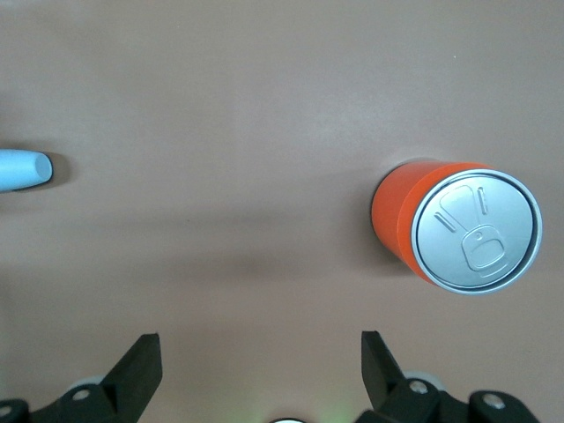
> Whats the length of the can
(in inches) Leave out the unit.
9.4
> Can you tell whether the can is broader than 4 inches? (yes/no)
yes
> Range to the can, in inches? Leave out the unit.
16.9
